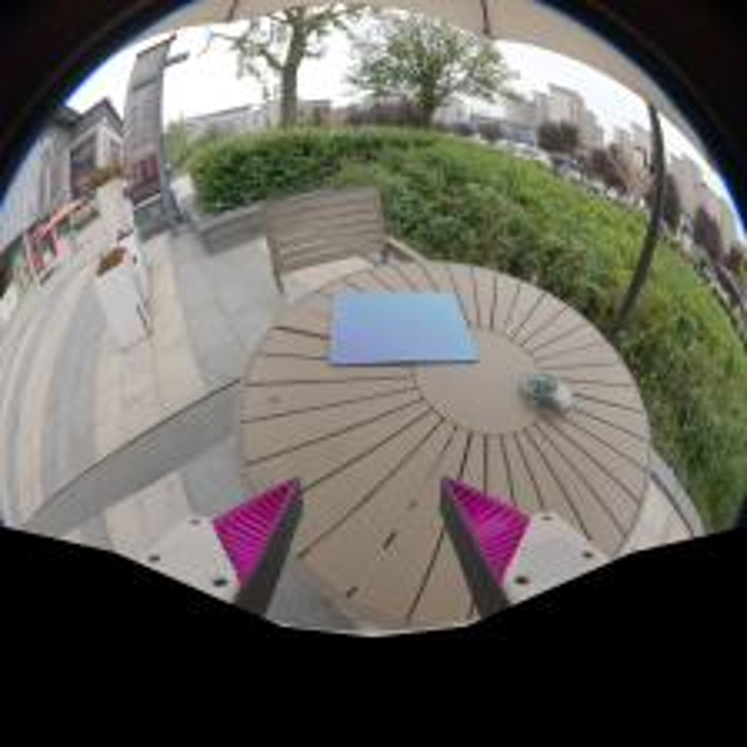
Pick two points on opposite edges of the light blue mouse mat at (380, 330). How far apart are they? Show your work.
Actual size ≈ 26.5 cm
Edge pixels: (331, 330), (468, 330)
Apparent size = 468 − 331 = 137 px
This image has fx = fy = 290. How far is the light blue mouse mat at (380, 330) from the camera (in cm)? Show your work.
Depth = focal length × actual size ÷ apparent size = 290 × 26.5 ÷ 137 = 56.1 cm
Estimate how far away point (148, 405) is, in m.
1.294
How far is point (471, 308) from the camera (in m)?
0.611
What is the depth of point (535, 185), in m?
2.064
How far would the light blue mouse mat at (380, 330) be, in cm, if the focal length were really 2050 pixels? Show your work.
Depth = focal length × actual size ÷ apparent size = 2050 × 26.5 ÷ 137 = 396.5 cm
